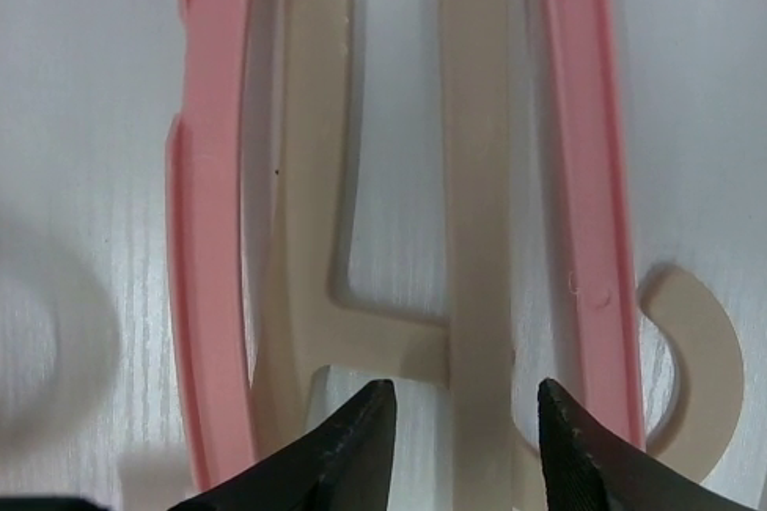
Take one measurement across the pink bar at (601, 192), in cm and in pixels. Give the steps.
Actual size ≈ 1.5 cm
Opposite edges: (562, 196), (625, 191)
Size in pixels = sqrt((625 - 562)^2 + (196 - 191)^2) = 63 px
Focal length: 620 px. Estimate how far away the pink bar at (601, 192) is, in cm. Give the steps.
Depth = focal length * actual size / size in pixels = 620 * 1.5 / 63 = 14.8 cm
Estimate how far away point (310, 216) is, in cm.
15.2
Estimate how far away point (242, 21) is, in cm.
13.5
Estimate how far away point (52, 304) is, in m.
0.161
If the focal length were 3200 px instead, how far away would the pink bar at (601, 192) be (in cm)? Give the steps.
Depth = focal length * actual size / size in pixels = 3200 * 1.5 / 63 = 76.2 cm
